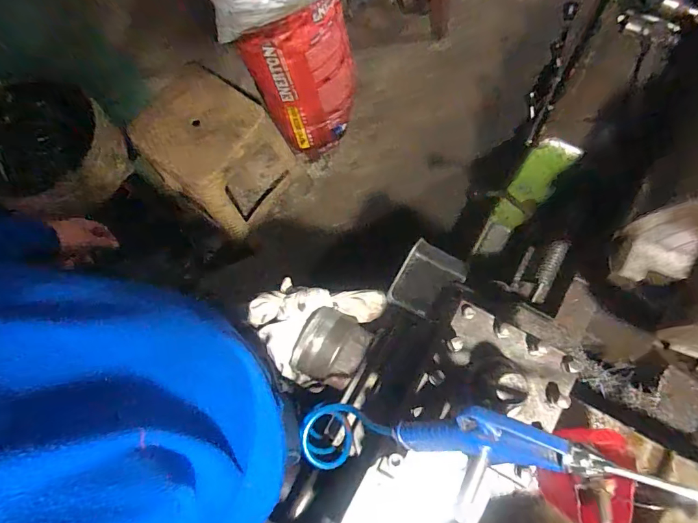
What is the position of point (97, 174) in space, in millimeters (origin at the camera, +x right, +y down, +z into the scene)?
(-527, -181, 963)

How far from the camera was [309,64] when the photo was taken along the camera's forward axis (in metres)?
1.375

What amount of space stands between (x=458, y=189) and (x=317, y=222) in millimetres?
548

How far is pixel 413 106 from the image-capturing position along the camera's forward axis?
1807 mm

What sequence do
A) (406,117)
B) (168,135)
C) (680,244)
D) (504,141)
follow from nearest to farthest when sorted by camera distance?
(680,244)
(168,135)
(504,141)
(406,117)

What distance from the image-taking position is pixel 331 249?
1661 millimetres

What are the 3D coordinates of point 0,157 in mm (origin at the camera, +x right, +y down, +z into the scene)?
(-680, -202, 910)

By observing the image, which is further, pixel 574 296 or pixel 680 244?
pixel 574 296

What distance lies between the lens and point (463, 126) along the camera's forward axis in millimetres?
1733

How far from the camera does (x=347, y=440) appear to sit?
56.1 centimetres

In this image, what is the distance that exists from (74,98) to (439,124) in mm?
1244

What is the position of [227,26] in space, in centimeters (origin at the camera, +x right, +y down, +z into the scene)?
(-32.9, -64.5, 124.9)

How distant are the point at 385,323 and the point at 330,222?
104.5 centimetres

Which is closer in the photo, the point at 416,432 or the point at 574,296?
the point at 416,432

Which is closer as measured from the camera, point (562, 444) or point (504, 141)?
point (562, 444)

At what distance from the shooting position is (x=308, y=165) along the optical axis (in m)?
1.740

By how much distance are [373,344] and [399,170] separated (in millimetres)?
1143

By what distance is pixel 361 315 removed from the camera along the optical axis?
0.696 metres

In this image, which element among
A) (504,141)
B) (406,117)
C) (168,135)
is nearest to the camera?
(168,135)

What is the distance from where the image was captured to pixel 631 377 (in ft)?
2.498

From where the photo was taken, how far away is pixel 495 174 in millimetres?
1591

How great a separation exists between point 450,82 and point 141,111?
1.200 meters

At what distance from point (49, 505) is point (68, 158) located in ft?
3.055
